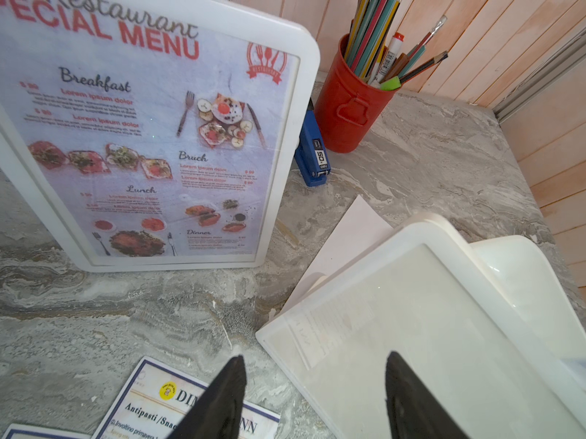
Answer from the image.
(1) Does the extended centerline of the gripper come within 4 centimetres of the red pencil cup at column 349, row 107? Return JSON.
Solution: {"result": false}
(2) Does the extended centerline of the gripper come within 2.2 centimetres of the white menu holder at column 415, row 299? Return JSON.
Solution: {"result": false}
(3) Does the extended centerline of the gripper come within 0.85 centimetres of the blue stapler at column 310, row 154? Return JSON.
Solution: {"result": false}
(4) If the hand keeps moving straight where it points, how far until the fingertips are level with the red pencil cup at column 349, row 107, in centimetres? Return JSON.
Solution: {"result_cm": 28.1}
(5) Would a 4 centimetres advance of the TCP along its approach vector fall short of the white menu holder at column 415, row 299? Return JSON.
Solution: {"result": false}
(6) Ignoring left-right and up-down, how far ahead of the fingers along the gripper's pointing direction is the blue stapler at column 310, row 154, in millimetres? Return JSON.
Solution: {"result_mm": 264}
